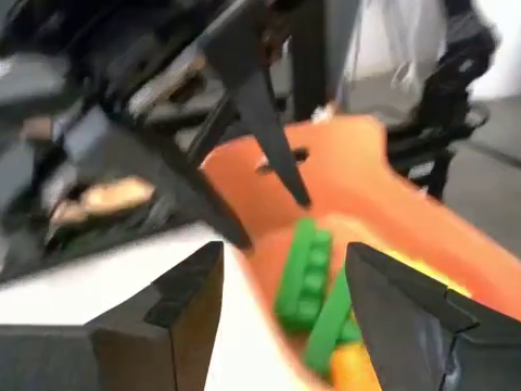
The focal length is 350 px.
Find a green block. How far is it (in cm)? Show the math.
Pixel: (299, 300)
Edges: (284, 271), (326, 282)
Apparent size = √((326 - 284)² + (282 - 271)²) = 43 px
Real size ≈ 3.8 cm
Distance from the camera = focal length × real size / apparent size = 350 × 3.8 / 43 = 30.9 cm
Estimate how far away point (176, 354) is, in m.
0.064
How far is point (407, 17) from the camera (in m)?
2.724
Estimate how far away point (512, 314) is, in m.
0.246
